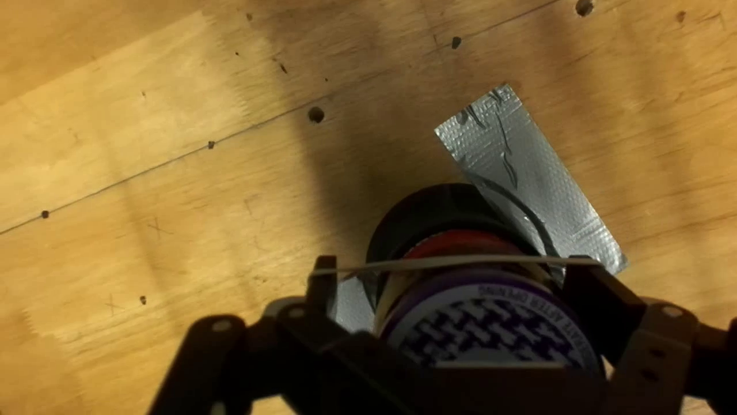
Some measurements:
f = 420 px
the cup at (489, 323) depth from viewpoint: 12 centimeters
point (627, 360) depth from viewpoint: 9 centimeters
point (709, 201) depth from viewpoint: 23 centimeters
